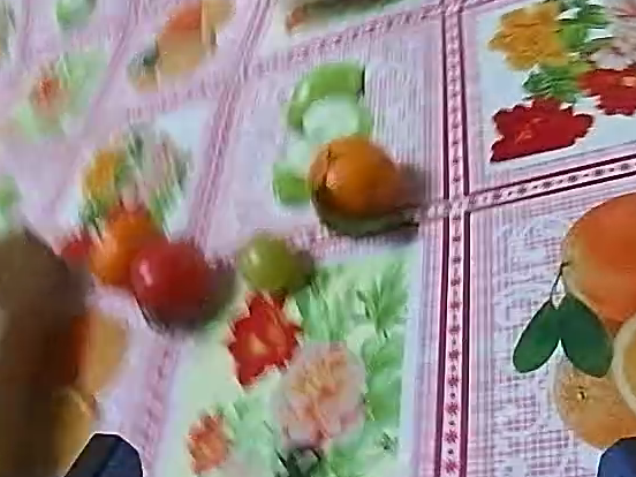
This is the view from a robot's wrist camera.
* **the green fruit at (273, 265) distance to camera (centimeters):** 26.3
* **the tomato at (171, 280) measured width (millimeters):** 33
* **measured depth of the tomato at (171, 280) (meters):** 0.270
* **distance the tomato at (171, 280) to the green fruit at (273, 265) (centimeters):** 4.3
